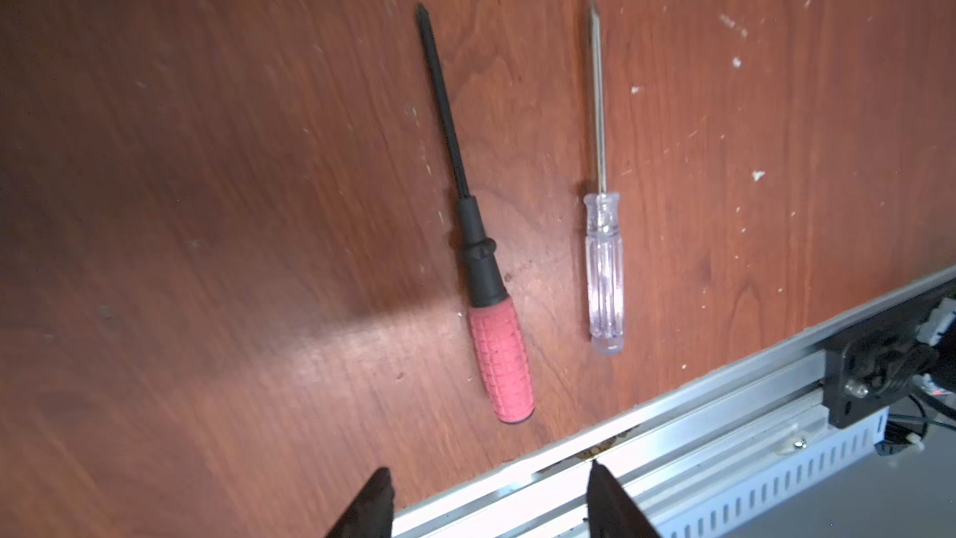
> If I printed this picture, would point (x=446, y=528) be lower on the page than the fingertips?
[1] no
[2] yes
2
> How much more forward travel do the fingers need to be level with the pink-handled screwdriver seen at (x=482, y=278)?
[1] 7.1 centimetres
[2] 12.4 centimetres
1
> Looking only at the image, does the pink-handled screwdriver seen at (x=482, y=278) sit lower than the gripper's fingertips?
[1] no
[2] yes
1
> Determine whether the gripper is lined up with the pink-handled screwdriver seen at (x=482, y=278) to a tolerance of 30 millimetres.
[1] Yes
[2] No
1
